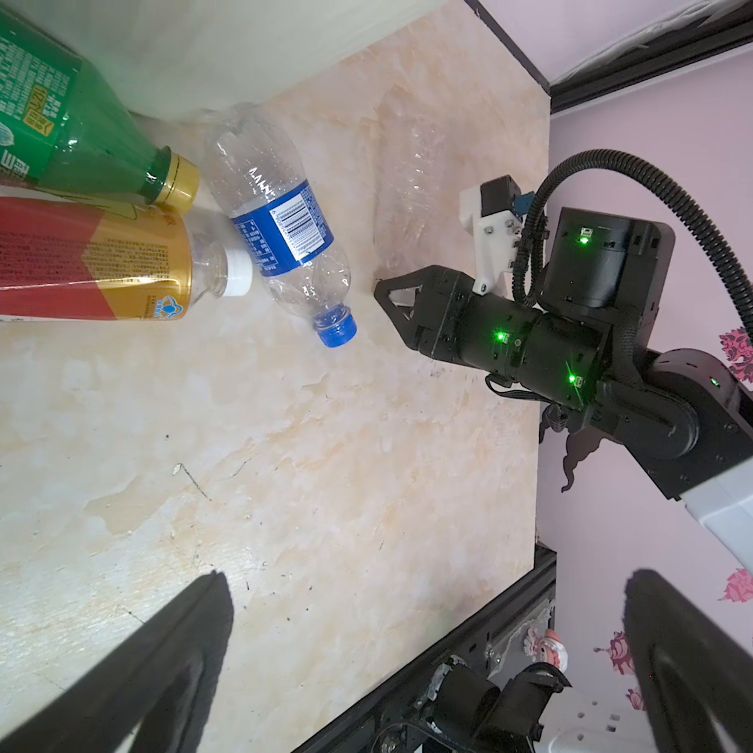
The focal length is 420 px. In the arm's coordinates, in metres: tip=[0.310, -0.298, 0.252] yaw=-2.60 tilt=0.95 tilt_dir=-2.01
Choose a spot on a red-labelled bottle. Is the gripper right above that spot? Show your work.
Red-labelled bottle: pixel (63, 260)
Going straight down, the gripper lands at: (114, 452)
Offset right in the picture ≈ -0.033 m
Offset up in the picture ≈ 0.092 m
Picture right, in the arm's axes = (cos(yaw), sin(yaw)) = (cos(-2.60), sin(-2.60)) = (-0.857, -0.516)
Picture up, in the arm's axes = (-sin(yaw), cos(yaw)) = (0.516, -0.857)
Move = offset right * picture right + offset up * picture up = -0.033 * (-0.857, -0.516) + 0.092 * (0.516, -0.857) = (0.076, -0.062) m
Target = tip + move = (0.310, -0.298) + (0.076, -0.062) = (0.386, -0.360) m
Distance to move = sqrt(0.076^2 + (-0.062)^2) = 0.098 m
Lined up (within 0.02 m)? 0.098 >= 0.02, so no
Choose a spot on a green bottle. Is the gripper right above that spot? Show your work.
Green bottle: pixel (4, 111)
Going straight down, the gripper lands at: (114, 452)
Offset right in the picture ≈ -0.051 m
Offset up in the picture ≈ 0.145 m
Picture right, in the arm's axes = (cos(yaw), sin(yaw)) = (cos(-2.60), sin(-2.60)) = (-0.857, -0.516)
Picture up, in the arm's axes = (-sin(yaw), cos(yaw)) = (0.516, -0.857)
Move = offset right * picture right + offset up * picture up = -0.051 * (-0.857, -0.516) + 0.145 * (0.516, -0.857) = (0.119, -0.098) m
Target = tip + move = (0.310, -0.298) + (0.119, -0.098) = (0.429, -0.396) m
Distance to move = sqrt(0.119^2 + (-0.098)^2) = 0.154 m
Lined up (within 0.02 m)? 0.154 >= 0.02, so no
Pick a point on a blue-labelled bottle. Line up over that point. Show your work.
Blue-labelled bottle: pixel (284, 228)
Going straight down, the gripper lands at: (114, 452)
Offset right in the picture ≈ 0.077 m
Offset up in the picture ≈ 0.130 m
Picture right, in the arm's axes = (cos(yaw), sin(yaw)) = (cos(-2.60), sin(-2.60)) = (-0.857, -0.516)
Picture up, in the arm's axes = (-sin(yaw), cos(yaw)) = (0.516, -0.857)
Move = offset right * picture right + offset up * picture up = 0.077 * (-0.857, -0.516) + 0.130 * (0.516, -0.857) = (0.001, -0.151) m
Target = tip + move = (0.310, -0.298) + (0.001, -0.151) = (0.311, -0.449) m
Distance to move = sqrt(0.001^2 + (-0.151)^2) = 0.151 m
Lined up before the move (within 0.02 m)? 0.151 >= 0.02, so no
